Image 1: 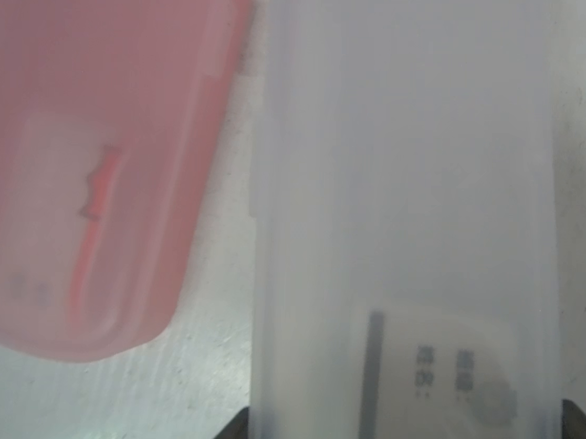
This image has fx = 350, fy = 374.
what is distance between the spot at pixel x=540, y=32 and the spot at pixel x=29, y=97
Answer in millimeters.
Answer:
177 mm
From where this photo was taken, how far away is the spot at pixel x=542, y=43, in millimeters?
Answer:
103 mm
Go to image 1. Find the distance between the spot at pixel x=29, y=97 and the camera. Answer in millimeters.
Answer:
145 mm
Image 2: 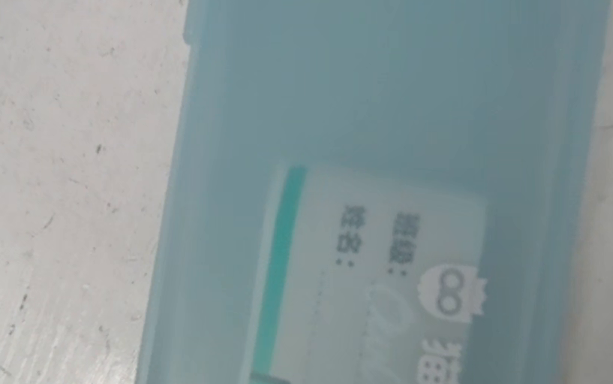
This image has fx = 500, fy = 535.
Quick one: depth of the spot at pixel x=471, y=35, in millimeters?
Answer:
115 mm
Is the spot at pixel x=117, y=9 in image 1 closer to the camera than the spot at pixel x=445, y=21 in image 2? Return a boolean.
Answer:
false
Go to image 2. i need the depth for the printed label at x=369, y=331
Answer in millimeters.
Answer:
104 mm
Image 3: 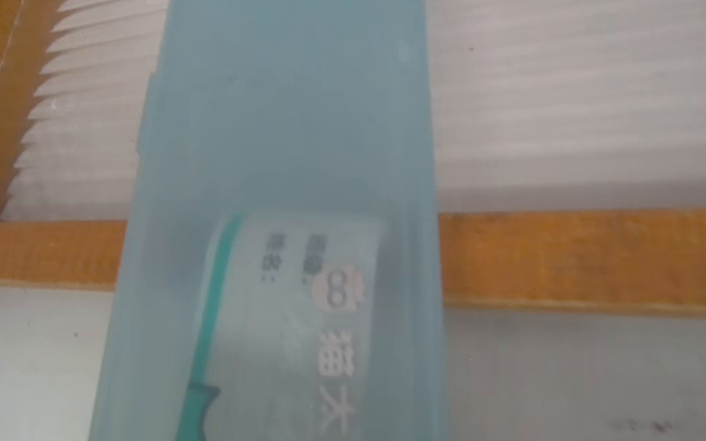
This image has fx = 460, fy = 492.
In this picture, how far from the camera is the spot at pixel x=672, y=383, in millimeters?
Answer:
115 mm
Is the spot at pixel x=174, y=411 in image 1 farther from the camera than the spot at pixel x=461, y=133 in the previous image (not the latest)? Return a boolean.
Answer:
true
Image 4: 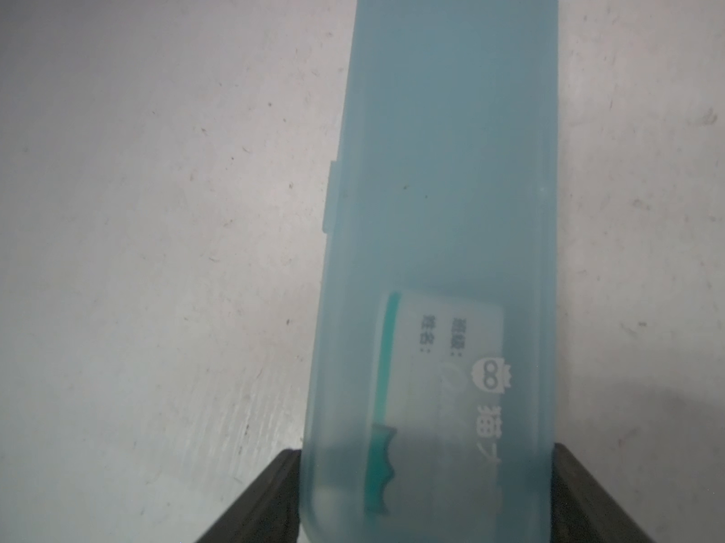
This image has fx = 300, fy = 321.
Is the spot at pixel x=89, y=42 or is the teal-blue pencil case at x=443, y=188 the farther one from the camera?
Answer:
the spot at pixel x=89, y=42
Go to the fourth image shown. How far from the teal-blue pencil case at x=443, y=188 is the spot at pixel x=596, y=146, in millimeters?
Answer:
55 mm
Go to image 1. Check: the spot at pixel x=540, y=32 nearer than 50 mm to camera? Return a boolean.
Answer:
false
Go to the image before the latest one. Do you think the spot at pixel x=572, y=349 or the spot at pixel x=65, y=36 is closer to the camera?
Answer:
the spot at pixel x=572, y=349
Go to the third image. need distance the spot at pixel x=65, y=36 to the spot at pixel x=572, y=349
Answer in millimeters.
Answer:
214 mm
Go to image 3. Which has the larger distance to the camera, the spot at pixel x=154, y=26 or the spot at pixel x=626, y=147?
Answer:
the spot at pixel x=154, y=26
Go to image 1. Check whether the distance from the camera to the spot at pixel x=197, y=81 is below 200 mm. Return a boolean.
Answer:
true
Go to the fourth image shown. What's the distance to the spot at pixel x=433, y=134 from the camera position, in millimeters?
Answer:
117 mm
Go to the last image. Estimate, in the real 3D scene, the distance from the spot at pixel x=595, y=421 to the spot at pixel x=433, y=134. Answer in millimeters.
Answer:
108 mm
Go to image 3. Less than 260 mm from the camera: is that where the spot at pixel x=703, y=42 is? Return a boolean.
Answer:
true
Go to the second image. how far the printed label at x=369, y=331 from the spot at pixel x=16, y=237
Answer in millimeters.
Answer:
87 mm
